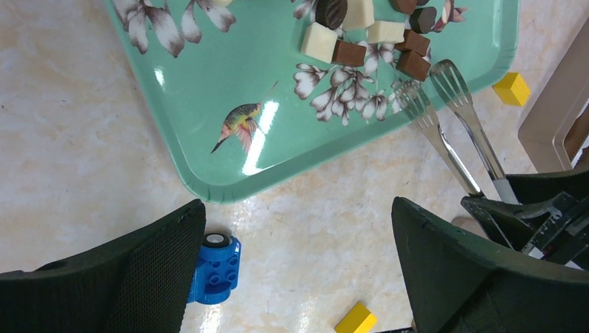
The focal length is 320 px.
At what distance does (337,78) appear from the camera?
1.018ft

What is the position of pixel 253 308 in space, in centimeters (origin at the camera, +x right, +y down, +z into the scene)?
(-4.4, 15.5, 34.9)

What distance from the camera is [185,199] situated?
0.278m

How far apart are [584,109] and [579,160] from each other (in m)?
0.107

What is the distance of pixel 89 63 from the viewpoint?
21.8cm

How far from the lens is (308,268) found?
37.1 cm

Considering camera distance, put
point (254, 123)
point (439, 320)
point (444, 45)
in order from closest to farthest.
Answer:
point (439, 320), point (254, 123), point (444, 45)

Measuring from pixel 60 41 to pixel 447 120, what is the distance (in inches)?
16.15

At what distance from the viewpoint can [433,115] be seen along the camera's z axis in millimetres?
351

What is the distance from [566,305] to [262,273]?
0.313 metres

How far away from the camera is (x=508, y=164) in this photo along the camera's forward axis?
520 millimetres

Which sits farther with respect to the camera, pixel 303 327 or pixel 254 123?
pixel 303 327

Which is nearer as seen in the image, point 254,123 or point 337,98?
point 254,123

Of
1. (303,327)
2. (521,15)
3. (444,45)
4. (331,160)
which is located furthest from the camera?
(521,15)

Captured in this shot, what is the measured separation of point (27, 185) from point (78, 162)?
34mm

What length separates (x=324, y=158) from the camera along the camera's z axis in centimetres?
31.6

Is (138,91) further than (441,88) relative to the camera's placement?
No

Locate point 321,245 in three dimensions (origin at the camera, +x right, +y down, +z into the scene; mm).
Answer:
(32, 91, 371)

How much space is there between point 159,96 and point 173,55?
3.2 centimetres

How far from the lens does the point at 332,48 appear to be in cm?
27.9

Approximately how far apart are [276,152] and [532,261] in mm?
241

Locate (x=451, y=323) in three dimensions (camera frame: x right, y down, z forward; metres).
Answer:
(0.045, 0.045, 0.090)

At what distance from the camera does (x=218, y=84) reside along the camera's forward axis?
259mm
